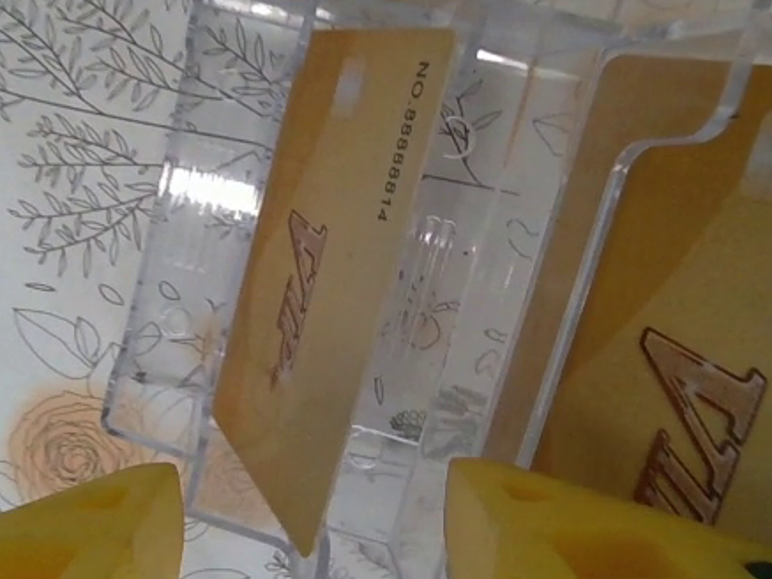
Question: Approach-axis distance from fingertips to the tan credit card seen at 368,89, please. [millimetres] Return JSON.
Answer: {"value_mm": 45}

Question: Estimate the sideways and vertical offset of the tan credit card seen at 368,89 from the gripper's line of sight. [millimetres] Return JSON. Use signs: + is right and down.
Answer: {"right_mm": 10, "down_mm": -44}

